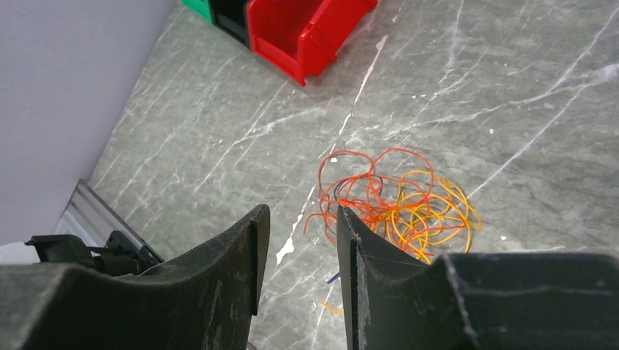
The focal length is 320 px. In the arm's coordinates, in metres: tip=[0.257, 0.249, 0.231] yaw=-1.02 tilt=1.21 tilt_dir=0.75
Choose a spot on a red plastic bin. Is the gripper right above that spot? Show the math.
Red plastic bin: pixel (282, 36)
Going straight down, the gripper lands at: (406, 244)
Offset right in the picture ≈ -0.157 m
Offset up in the picture ≈ 0.314 m
Picture right, in the arm's axes = (cos(yaw), sin(yaw)) = (cos(-1.02), sin(-1.02)) = (0.523, -0.852)
Picture up, in the arm's axes = (-sin(yaw), cos(yaw)) = (0.852, 0.523)
Move = offset right × picture right + offset up × picture up = -0.157 × (0.523, -0.852) + 0.314 × (0.852, 0.523) = (0.185, 0.298) m
New position = tip + move = (0.257, 0.249) + (0.185, 0.298) = (0.442, 0.547) m
Distance to move = √(0.185² + 0.298²) = 0.351 m
Lined up (within 0.02 m)? 0.351 ≥ 0.02, so no
